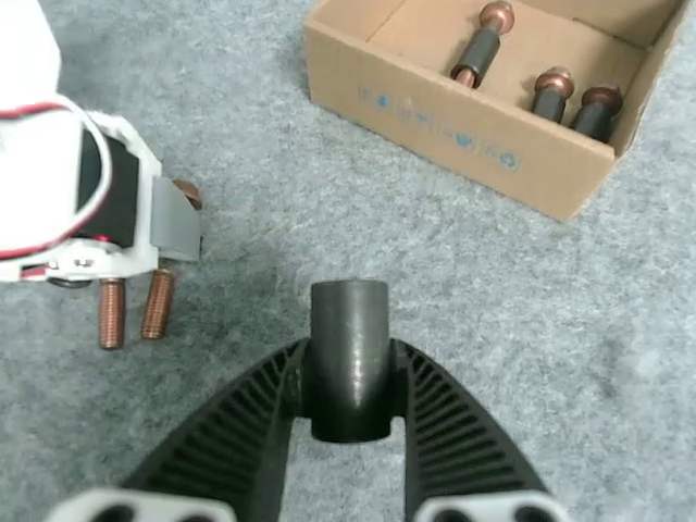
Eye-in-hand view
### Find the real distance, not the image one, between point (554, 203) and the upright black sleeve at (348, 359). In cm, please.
The segment joining point (554, 203) and the upright black sleeve at (348, 359) has a length of 16.0 cm.

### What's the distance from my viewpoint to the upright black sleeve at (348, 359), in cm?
Relative to the camera, the upright black sleeve at (348, 359) sits at a depth of 11.0 cm.

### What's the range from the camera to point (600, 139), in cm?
The distance between the lens and point (600, 139) is 24.3 cm.

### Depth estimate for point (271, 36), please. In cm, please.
Along the camera's viewing axis, point (271, 36) is 29.5 cm out.

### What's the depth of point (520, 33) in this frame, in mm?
The distance between the lens and point (520, 33) is 299 mm.

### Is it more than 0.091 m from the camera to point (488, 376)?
Yes

